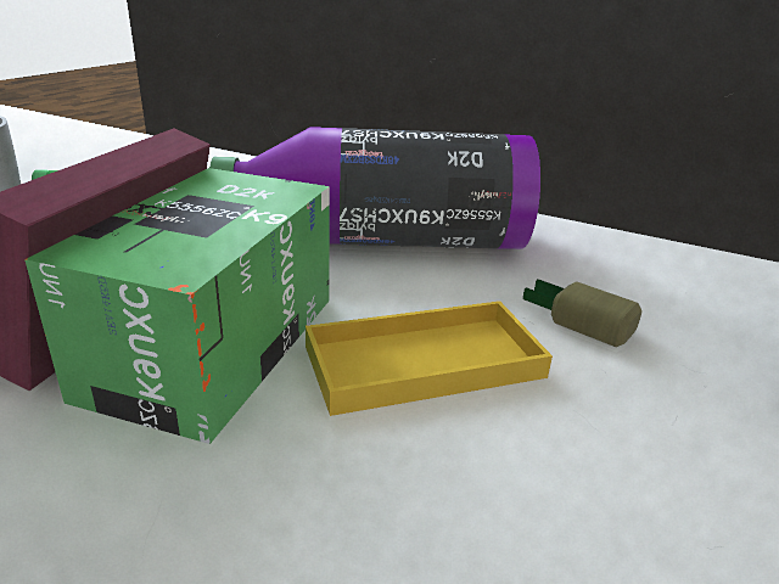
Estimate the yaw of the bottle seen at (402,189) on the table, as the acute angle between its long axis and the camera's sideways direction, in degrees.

2

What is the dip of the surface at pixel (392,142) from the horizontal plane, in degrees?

22

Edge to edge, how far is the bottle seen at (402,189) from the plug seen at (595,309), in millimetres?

39

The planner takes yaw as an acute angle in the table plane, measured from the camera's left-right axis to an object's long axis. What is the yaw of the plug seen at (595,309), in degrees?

39

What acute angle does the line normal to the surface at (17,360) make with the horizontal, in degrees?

0

